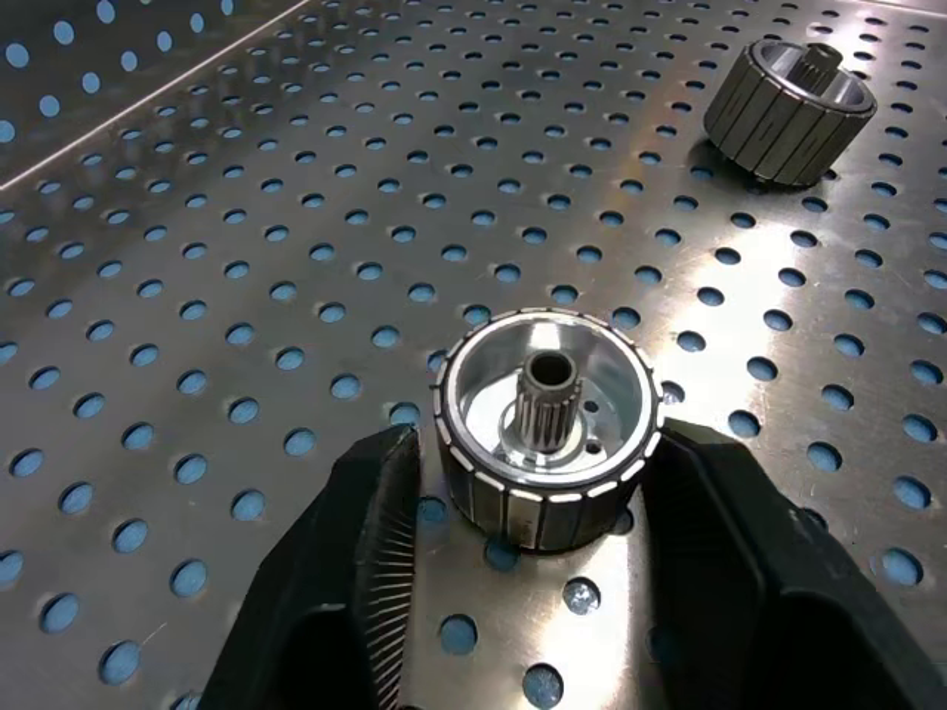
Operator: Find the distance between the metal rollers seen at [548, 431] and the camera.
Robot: Approx. 8.8 cm
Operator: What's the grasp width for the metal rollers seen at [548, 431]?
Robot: Approx. 3.6 cm
